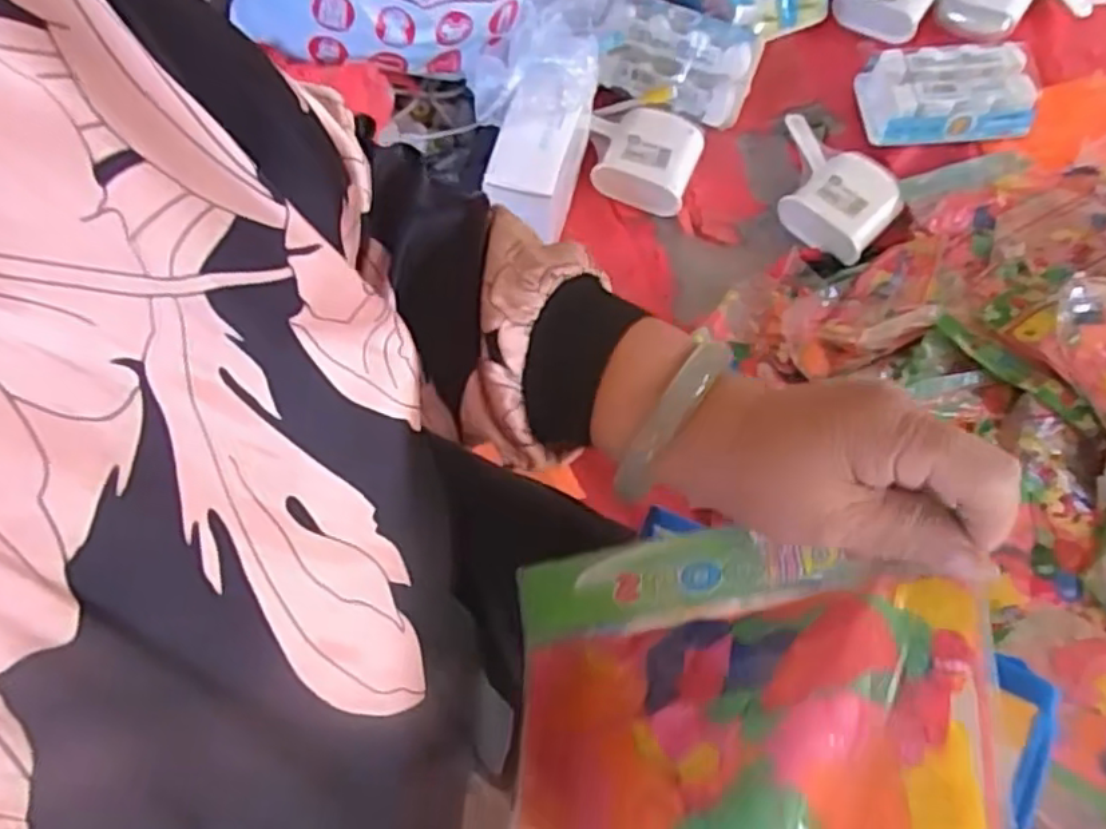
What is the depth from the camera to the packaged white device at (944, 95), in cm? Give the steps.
Opposite edges: (856, 101), (1037, 88)
True span across the view ≈ 21.0 cm
Span in the image = √((1037 - 856)² + (101 - 88)²) = 181 px
Focal length ≈ 820 px
Distance = focal length × true span / span in the image = 820 × 21.0 / 181 = 95.1 cm
